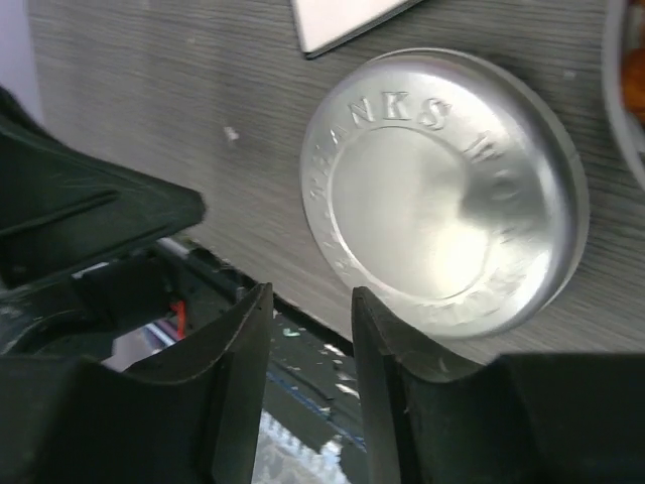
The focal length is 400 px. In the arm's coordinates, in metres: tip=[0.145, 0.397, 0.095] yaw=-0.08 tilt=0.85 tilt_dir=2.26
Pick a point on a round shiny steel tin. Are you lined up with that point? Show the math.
Round shiny steel tin: pixel (458, 128)
Spot straight below the gripper: (379, 259)
Gap right in the image ≈ 0.035 m
Gap up in the image ≈ 0.060 m
Image right, in the arm's axes = (cos(yaw), sin(yaw)) = (cos(-0.08), sin(-0.08)) = (0.997, -0.080)
Image up, in the arm's axes = (-sin(yaw), cos(yaw)) = (0.080, 0.997)
Move = gap right · image right + gap up · image up = 0.035 · (0.997, -0.080) + 0.060 · (0.080, 0.997) = (0.040, 0.057) m
New position = tip + move = (0.145, 0.397) + (0.040, 0.057) = (0.185, 0.454) m
Length of the move = √(0.040² + 0.057²) = 0.070 m
Lined up (within 0.02 m)? 0.070 ≥ 0.02, so no
